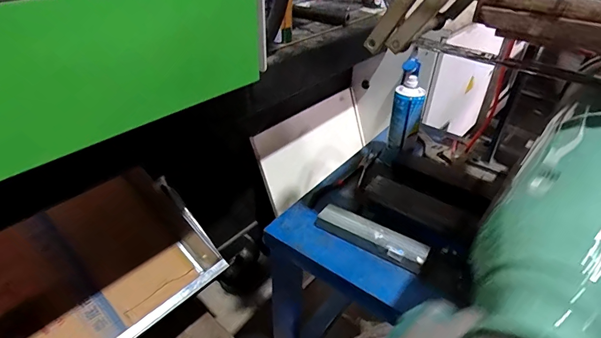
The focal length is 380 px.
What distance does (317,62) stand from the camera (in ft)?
3.694

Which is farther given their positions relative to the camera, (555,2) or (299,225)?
(299,225)

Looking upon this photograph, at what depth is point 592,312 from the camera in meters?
0.269

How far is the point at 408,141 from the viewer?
0.832 meters

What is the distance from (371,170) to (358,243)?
0.792 feet

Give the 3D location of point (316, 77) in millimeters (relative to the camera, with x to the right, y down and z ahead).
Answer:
(51, -290, 1194)

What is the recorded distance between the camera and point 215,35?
727 mm

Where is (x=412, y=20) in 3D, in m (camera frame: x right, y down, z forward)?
(0.128, -0.169, 0.429)

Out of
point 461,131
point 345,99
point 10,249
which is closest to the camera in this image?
point 10,249

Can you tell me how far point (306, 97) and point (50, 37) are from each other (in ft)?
2.882

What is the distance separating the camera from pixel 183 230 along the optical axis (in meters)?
1.242

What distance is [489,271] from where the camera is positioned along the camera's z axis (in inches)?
12.15

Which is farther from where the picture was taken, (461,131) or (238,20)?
(461,131)

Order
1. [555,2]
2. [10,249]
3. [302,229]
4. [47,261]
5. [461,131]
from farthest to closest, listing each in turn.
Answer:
[461,131] → [47,261] → [10,249] → [302,229] → [555,2]

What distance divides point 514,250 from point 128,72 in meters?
0.636

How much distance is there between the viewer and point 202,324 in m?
1.086

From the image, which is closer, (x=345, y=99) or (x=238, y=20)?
(x=238, y=20)

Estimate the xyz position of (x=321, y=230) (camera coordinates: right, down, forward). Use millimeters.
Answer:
(40, 114, 702)

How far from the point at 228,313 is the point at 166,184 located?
0.550 metres

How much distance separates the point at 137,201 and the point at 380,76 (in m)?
0.998

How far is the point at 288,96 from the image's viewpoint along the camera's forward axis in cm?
111.0

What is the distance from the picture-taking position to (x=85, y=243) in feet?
3.367

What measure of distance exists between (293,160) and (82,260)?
0.711 m
